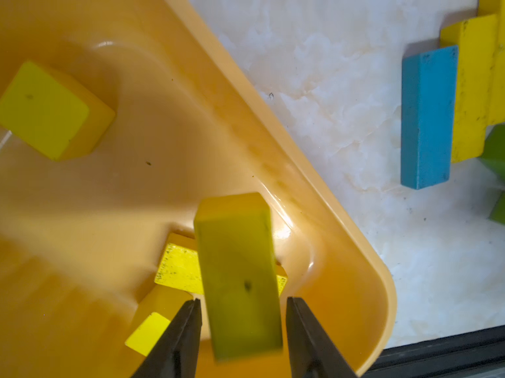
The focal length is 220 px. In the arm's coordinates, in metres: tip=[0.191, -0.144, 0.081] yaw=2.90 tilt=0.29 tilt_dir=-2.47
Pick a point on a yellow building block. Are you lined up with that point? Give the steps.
Yellow building block: pixel (47, 108)
Spot straight below the gripper: (241, 312)
Offset right in the image ≈ -0.081 m
Offset up in the image ≈ 0.081 m
Image right, in the arm's axes = (cos(yaw), sin(yaw)) = (cos(2.90), sin(2.90)) = (-0.971, 0.239)
Image up, in the arm's axes = (-sin(yaw), cos(yaw)) = (-0.239, -0.971)
Move = offset right × image right + offset up × image up = -0.081 × (-0.971, 0.239) + 0.081 × (-0.239, -0.971) = (0.059, -0.098) m
New position = tip + move = (0.191, -0.144) + (0.059, -0.098) = (0.250, -0.242) m
Length of the move = √(0.059² + (-0.098)²) = 0.114 m
Lined up (within 0.02 m)? 0.114 ≥ 0.02, so no
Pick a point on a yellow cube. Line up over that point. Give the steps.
Yellow cube: pixel (158, 307)
Spot straight below the gripper: (241, 312)
Offset right in the image ≈ -0.044 m
Offset up in the image ≈ -0.028 m (measured parallel to the ground, though from here the point appears above the landing spot)
Image right, in the arm's axes = (cos(yaw), sin(yaw)) = (cos(2.90), sin(2.90)) = (-0.971, 0.239)
Image up, in the arm's axes = (-sin(yaw), cos(yaw)) = (-0.239, -0.971)
Move = offset right × image right + offset up × image up = -0.044 × (-0.971, 0.239) + (-0.028) × (-0.239, -0.971) = (0.049, 0.017) m
New position = tip + move = (0.191, -0.144) + (0.049, 0.017) = (0.240, -0.127) m
Length of the move = √(0.049² + 0.017²) = 0.052 m
Already lined up (within 0.02 m)? 0.052 ≥ 0.02, so no
